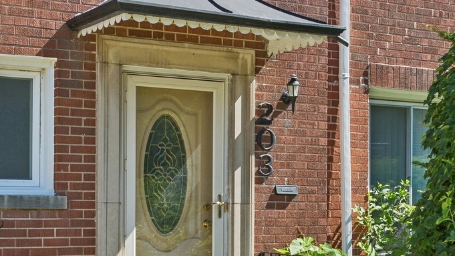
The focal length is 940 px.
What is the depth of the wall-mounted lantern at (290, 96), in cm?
837.5
